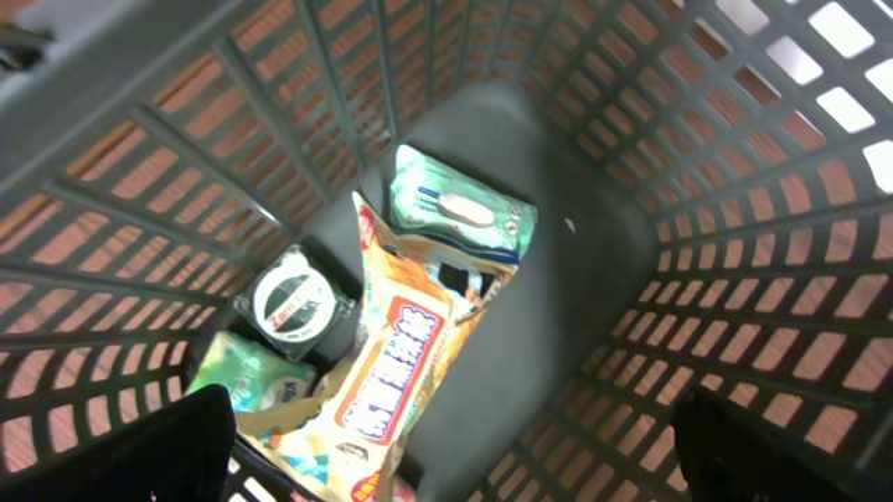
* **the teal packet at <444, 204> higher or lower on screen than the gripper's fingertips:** Higher.
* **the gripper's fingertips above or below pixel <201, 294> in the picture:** Below.
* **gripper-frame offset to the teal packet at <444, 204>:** Left: 0.003 m, then down: 0.045 m, then forward: 0.248 m.
